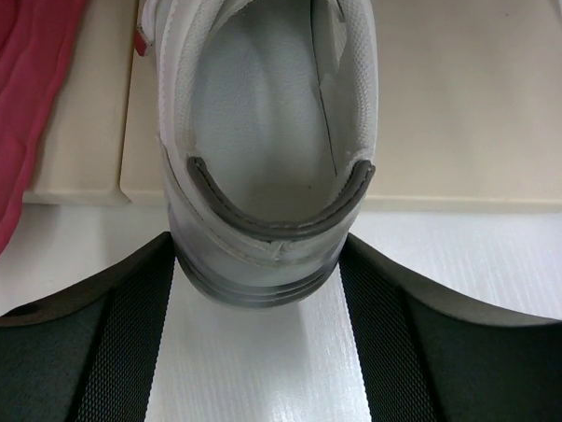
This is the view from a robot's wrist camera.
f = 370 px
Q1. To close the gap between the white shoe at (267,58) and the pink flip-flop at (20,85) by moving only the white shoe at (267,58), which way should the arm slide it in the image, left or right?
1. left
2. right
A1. 1

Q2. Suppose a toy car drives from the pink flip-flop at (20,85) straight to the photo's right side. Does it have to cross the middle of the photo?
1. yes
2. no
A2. 1

